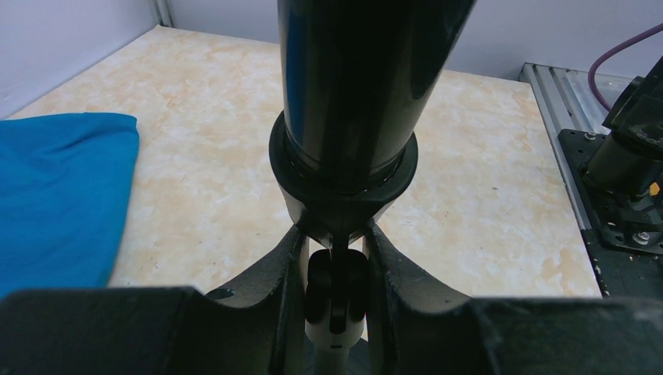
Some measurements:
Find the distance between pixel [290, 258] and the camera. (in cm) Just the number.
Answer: 10.1
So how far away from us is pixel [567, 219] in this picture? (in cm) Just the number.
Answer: 36.5
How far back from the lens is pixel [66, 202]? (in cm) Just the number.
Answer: 31.9
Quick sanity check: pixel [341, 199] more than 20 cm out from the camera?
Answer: nope
